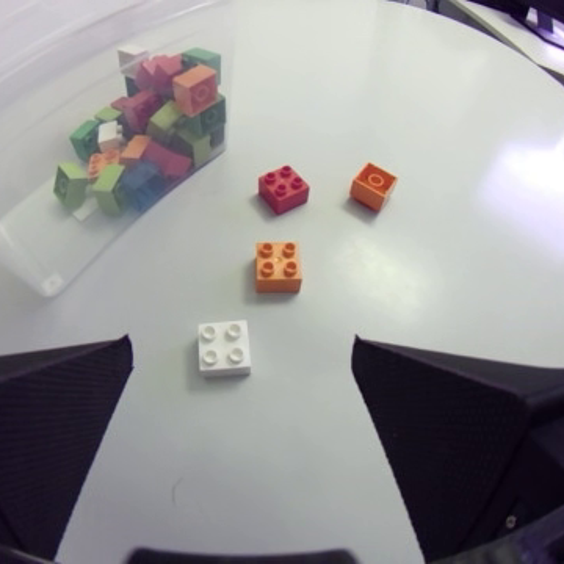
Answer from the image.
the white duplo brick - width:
0.032 m
